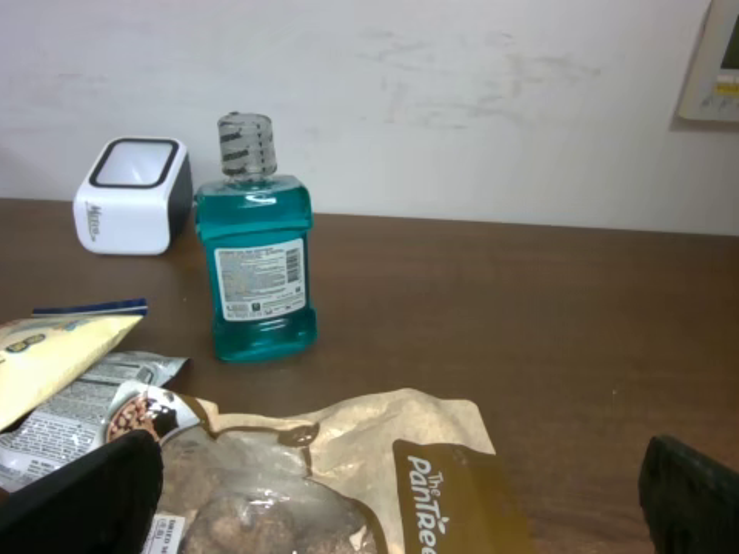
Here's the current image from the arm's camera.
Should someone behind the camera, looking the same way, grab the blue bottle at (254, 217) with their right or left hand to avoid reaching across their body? left
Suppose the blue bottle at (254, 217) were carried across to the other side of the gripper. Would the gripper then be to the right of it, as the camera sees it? no
